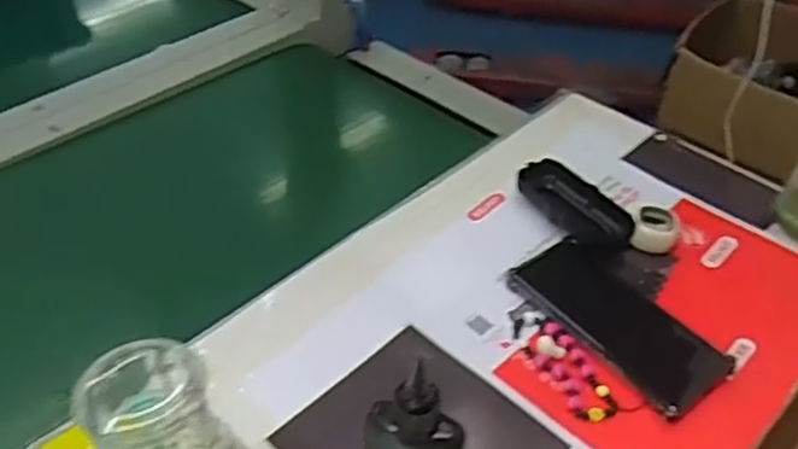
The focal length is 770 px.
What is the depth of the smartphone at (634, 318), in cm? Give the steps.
Edges: (534, 256), (704, 398)
Actual size parallel to the image plane ≈ 16.9 cm
Apparent size = sqrt((704 - 534)^2 + (398 - 256)^2) = 222 px
Depth = focal length * actual size / apparent size = 770 * 16.9 / 222 = 58.6 cm
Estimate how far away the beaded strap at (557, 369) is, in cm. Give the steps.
Edges: (514, 309), (609, 417)
Actual size parallel to the image plane ≈ 10.4 cm
Apparent size = sqrt((609 - 514)^2 + (417 - 309)^2) = 144 px
Depth = focal length * actual size / apparent size = 770 * 10.4 / 144 = 55.6 cm
